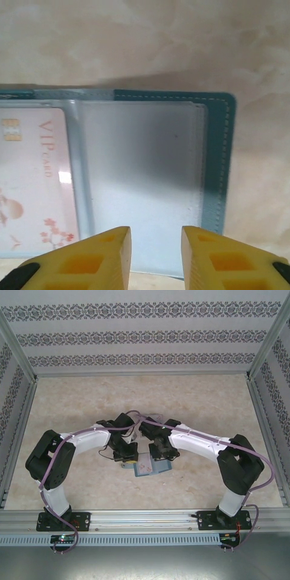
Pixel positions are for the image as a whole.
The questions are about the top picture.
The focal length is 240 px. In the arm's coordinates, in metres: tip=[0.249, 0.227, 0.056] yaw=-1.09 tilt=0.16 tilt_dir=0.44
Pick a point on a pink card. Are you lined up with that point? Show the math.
Pink card: pixel (19, 175)
Where the gripper would land: (155, 183)
Offset right in the image: about -0.074 m
Offset up in the image: about 0.010 m
Image right, in the arm's axes = (cos(yaw), sin(yaw)) = (cos(-1.09), sin(-1.09)) = (0.462, -0.887)
Image up, in the arm's axes = (-sin(yaw), cos(yaw)) = (0.887, 0.462)
Move = offset right * image right + offset up * image up = -0.074 * (0.462, -0.887) + 0.010 * (0.887, 0.462) = (-0.025, 0.070) m
Target = tip + move = (0.249, 0.227) + (-0.025, 0.070) = (0.224, 0.297) m
Length of the move = sqrt((-0.025)^2 + 0.070^2) = 0.074 m
Lined up (within 0.02 m)? 0.074 >= 0.02, so no
